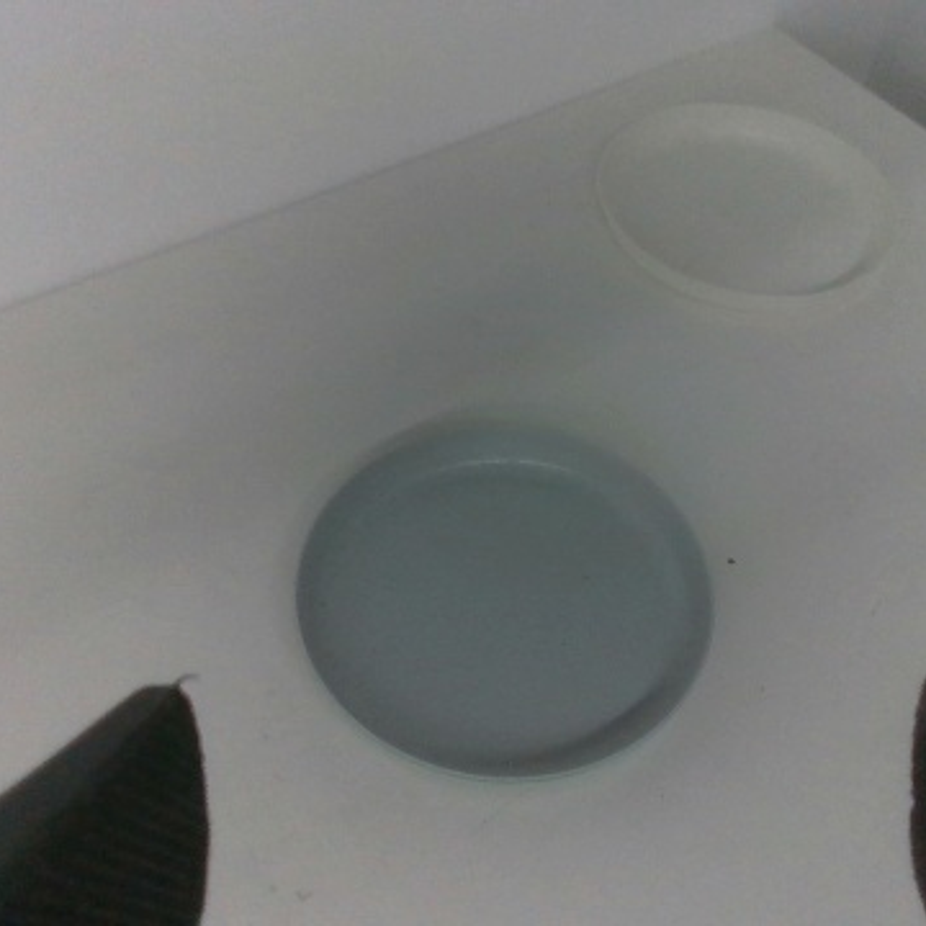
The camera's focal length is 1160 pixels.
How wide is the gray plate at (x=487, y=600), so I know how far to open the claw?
18.4 cm
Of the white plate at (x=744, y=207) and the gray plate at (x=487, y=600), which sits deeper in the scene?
the white plate
